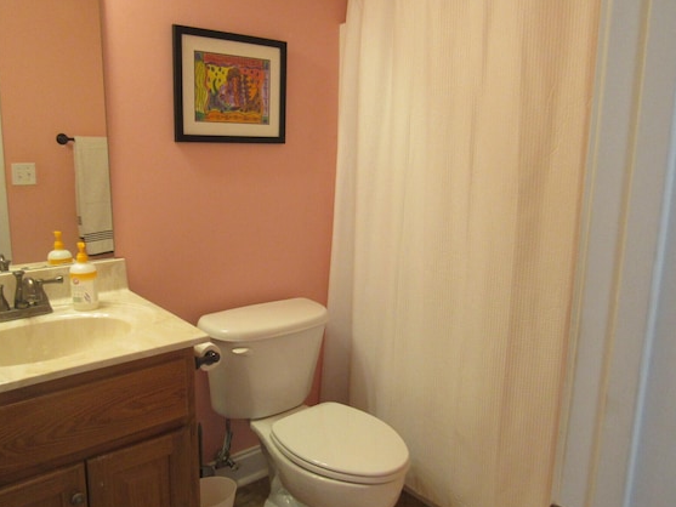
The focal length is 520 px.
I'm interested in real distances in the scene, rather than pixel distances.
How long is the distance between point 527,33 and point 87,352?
55.5 inches

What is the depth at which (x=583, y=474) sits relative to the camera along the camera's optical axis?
510 mm

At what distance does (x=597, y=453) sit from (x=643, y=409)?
0.06 m

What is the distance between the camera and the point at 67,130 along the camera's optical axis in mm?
1525

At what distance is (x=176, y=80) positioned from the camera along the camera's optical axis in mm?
1705

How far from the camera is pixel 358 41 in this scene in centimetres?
201

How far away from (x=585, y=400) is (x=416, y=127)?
1.41m

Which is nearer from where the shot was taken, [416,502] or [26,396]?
[26,396]

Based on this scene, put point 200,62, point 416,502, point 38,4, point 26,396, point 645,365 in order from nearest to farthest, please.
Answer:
point 645,365
point 26,396
point 38,4
point 200,62
point 416,502

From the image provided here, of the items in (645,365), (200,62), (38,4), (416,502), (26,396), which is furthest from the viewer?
(416,502)

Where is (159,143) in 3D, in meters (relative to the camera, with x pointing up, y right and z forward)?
(0.36, -0.59, 1.71)

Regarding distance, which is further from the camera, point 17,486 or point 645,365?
point 17,486

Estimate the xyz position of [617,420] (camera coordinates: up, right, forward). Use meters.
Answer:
(-0.15, 0.25, 0.48)

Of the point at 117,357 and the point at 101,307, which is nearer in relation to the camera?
the point at 117,357

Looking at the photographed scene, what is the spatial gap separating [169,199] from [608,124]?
1534mm

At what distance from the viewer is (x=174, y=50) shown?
1687 millimetres

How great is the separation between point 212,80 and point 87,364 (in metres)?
1.08

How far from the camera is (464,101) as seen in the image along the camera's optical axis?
1634 mm

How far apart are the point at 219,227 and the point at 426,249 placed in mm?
748

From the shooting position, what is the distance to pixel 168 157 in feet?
5.70

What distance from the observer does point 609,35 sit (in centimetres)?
46

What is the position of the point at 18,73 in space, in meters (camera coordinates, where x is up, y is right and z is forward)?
(0.50, -0.89, 1.43)

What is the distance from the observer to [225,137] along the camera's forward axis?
72.9 inches
